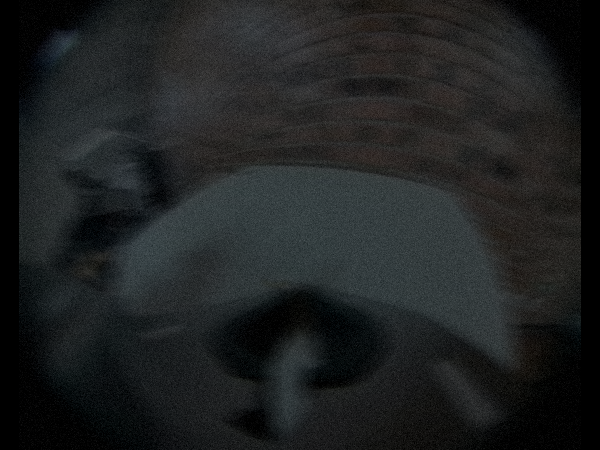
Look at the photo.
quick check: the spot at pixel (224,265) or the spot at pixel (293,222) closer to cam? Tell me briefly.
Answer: Closer: the spot at pixel (224,265)
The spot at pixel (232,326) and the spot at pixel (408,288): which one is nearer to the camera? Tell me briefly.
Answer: The spot at pixel (232,326) is closer to the camera.
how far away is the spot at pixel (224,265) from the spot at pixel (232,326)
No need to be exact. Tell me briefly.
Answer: It's about 122 mm.
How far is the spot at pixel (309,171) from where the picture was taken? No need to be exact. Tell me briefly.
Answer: I'd estimate 381 mm.
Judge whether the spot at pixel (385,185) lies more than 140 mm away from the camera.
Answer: Yes
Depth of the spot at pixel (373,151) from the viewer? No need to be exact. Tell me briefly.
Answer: I'd say 307 mm.
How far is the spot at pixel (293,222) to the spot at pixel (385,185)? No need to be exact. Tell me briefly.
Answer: Roughly 240 mm in a straight line.
